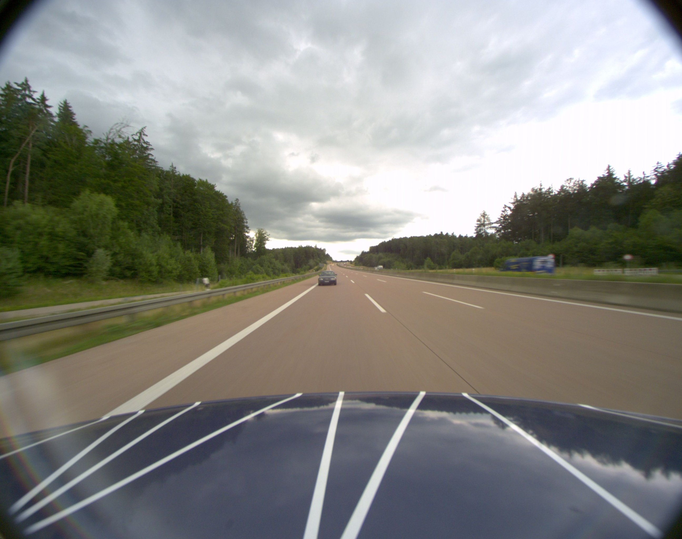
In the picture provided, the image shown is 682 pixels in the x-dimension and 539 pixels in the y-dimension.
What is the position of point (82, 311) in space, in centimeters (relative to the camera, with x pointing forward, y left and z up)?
(2165, 2352, -358)

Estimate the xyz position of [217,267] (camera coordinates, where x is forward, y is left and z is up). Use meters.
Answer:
(72.36, 37.61, 1.50)

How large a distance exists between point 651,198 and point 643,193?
2174mm

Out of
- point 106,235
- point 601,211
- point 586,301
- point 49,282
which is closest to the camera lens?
point 586,301

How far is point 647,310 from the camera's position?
24.4ft

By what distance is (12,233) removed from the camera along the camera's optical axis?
23.9 meters

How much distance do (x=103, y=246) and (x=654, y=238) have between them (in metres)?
91.8

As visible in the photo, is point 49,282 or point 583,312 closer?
point 583,312

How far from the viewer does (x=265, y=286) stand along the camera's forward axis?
61.1ft

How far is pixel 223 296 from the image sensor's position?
11.9 meters

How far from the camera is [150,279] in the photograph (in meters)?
41.2

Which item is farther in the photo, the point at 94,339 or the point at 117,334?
the point at 117,334

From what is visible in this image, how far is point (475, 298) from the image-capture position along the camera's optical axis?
457 inches

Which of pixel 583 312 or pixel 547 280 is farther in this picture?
pixel 547 280

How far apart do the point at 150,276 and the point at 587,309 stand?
5353cm

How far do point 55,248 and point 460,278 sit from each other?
138 ft

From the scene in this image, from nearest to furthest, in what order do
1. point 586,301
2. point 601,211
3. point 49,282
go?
point 586,301
point 49,282
point 601,211

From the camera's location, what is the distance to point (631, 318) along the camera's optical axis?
22.5 feet

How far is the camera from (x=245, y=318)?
858 cm

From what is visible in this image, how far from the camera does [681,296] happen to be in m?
6.86

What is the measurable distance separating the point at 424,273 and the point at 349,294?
51.0 ft

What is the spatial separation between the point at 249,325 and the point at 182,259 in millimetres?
52825

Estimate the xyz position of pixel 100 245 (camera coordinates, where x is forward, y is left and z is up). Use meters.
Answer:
(31.41, 31.70, 3.48)
